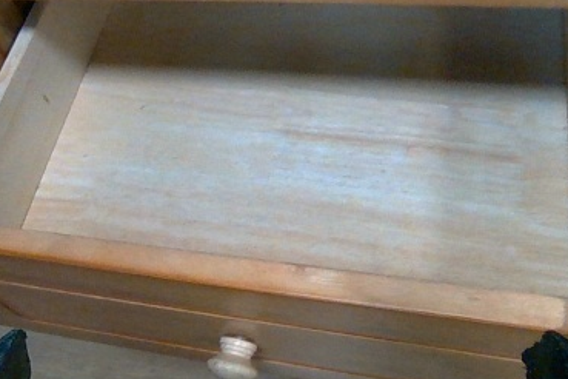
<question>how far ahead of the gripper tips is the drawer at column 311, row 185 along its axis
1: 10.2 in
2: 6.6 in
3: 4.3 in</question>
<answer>1: 10.2 in</answer>
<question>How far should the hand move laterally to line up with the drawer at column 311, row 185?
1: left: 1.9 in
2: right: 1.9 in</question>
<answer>2: right: 1.9 in</answer>
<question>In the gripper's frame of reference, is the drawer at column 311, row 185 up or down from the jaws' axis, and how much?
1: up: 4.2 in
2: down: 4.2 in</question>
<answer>2: down: 4.2 in</answer>
